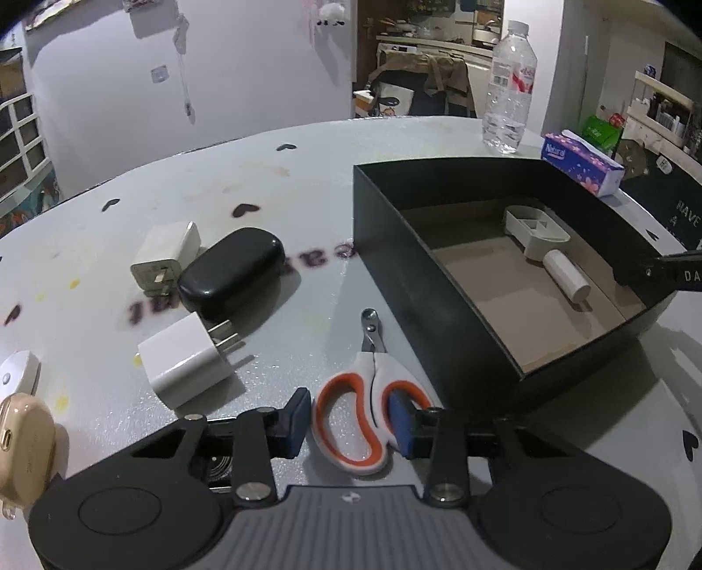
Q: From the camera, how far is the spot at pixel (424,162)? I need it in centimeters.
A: approximately 21.5 cm
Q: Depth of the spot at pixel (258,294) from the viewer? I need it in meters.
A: approximately 0.218 m
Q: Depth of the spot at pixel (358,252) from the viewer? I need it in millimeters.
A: approximately 243 mm
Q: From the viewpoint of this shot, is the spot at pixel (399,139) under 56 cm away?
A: yep
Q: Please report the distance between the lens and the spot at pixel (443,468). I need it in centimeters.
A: approximately 6.9 cm
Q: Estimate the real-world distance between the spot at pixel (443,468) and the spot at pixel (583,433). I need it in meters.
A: approximately 0.145 m
